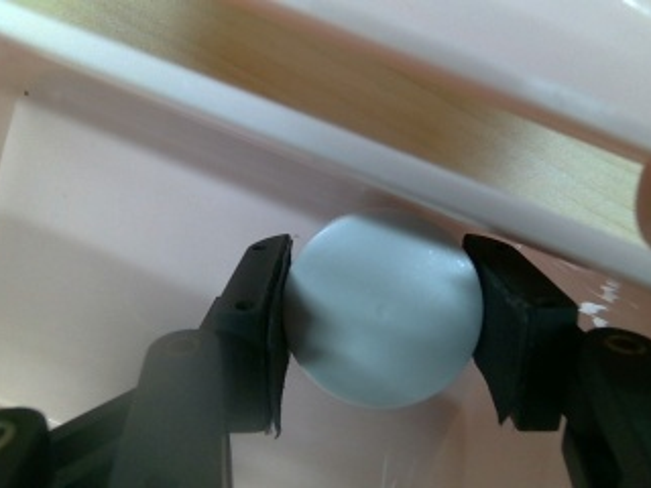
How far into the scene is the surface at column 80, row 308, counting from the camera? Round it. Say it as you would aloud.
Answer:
eighteen centimetres
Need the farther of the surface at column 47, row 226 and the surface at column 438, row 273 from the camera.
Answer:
the surface at column 47, row 226
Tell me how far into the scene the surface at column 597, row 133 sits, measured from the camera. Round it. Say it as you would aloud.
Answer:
sixteen centimetres
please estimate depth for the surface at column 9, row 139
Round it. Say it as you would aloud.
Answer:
seventeen centimetres
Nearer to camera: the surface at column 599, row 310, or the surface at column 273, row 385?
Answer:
the surface at column 273, row 385
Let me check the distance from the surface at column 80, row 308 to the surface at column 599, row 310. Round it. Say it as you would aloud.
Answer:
twenty-one centimetres
